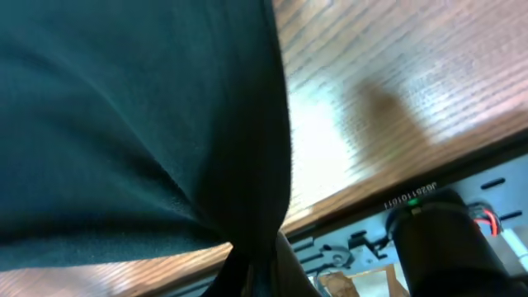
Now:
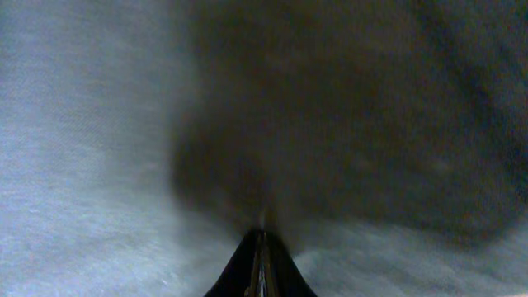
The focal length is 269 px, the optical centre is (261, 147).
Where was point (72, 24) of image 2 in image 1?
out of view
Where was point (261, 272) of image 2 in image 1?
on the gripper
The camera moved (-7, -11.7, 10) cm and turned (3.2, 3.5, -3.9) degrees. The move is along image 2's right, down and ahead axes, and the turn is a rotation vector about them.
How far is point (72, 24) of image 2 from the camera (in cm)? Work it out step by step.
Same point in image 1: out of view, so can't triangulate
Depth by eye ≈ 6.8 cm
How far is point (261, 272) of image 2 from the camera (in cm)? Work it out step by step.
Same point in image 1: it moves with the camera, so can't triangulate
Depth by eye ≈ 7.5 cm
